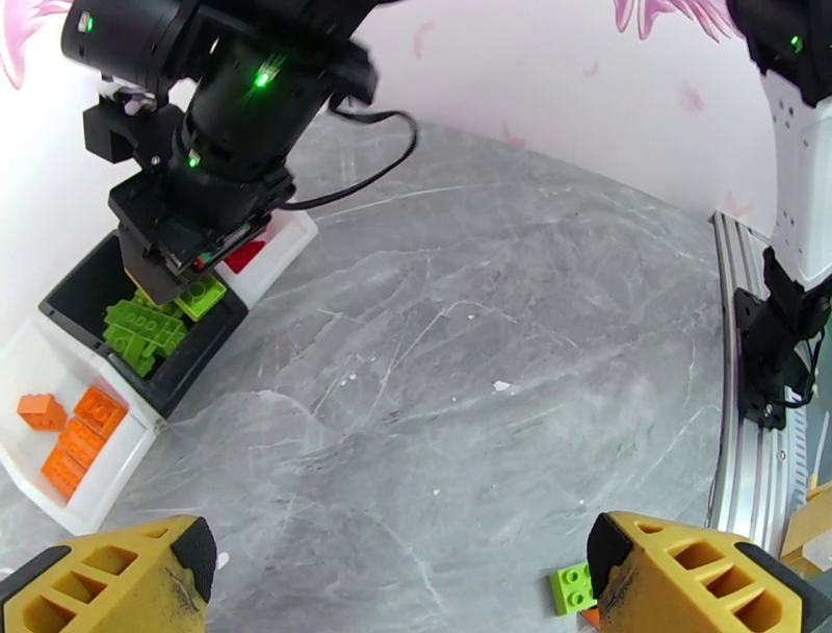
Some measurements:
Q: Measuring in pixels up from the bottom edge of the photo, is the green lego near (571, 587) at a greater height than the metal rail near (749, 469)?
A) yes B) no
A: B
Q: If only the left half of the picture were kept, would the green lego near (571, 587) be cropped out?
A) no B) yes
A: B
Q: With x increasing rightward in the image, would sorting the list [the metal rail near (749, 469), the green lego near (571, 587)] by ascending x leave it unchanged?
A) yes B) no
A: B
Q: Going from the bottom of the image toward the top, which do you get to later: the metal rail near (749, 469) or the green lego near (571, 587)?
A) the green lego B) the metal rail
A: B
